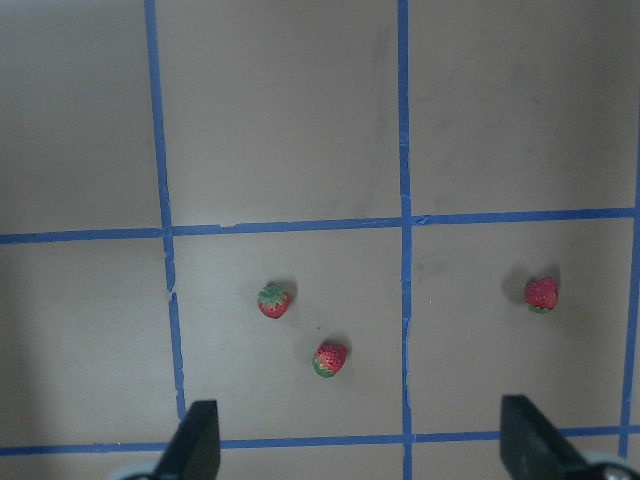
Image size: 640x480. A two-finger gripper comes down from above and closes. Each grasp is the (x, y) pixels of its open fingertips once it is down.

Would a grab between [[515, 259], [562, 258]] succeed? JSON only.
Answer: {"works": false, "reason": "misses"}

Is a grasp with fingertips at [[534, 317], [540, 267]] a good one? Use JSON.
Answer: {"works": true}

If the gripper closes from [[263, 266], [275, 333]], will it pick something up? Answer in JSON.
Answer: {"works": true}

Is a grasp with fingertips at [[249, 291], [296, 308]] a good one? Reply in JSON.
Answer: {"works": true}

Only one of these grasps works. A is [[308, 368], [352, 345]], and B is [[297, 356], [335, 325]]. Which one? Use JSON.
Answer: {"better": "A", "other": "slips"}

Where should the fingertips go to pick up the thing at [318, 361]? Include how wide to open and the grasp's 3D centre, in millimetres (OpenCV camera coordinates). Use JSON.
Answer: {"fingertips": [[302, 355], [355, 354]], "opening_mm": 55, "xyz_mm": [8, 118, 486]}

